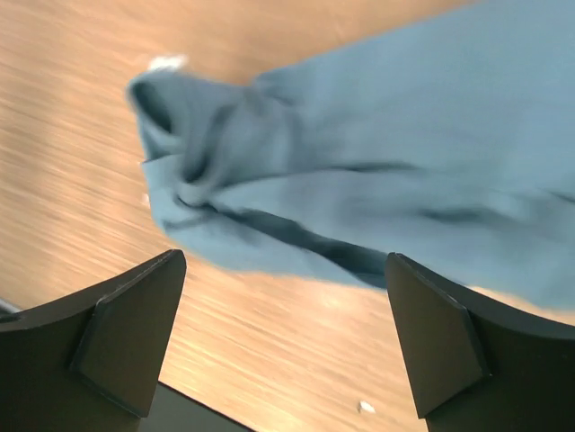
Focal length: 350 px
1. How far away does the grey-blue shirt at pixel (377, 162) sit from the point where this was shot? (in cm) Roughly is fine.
The grey-blue shirt at pixel (377, 162) has a depth from the camera of 34 cm.
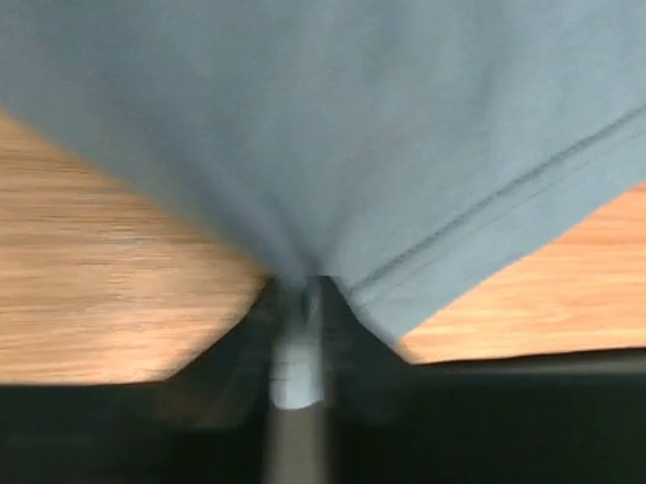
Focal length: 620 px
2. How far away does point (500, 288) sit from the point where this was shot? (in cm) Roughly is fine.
Point (500, 288) has a depth from the camera of 18 cm.
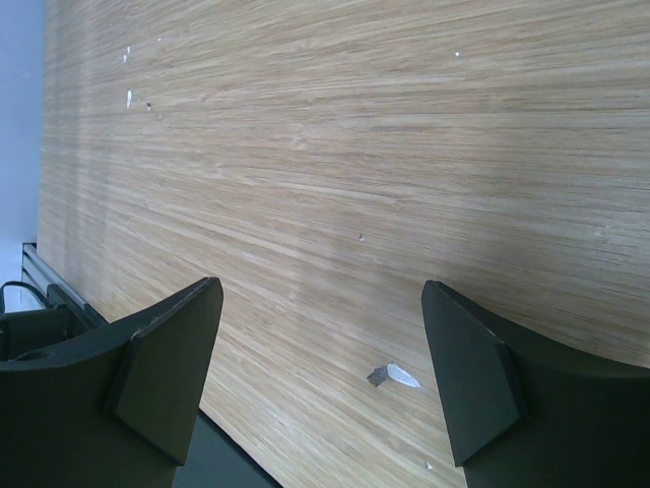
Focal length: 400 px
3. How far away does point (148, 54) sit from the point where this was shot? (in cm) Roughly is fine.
Point (148, 54) has a depth from the camera of 33 cm.
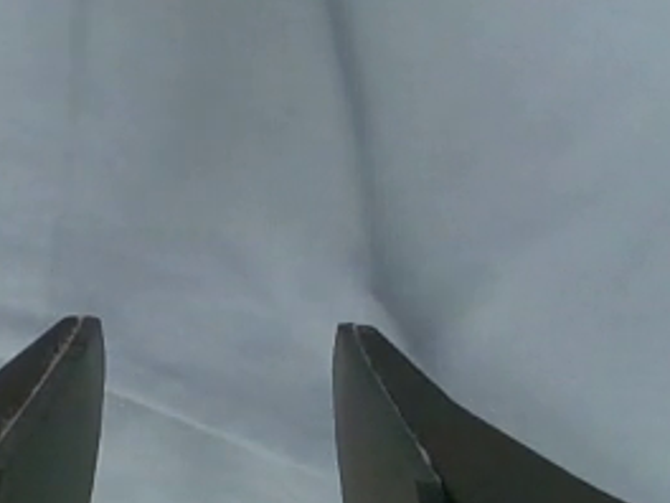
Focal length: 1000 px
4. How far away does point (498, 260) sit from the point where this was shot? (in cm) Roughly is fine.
Point (498, 260) has a depth from the camera of 23 cm.
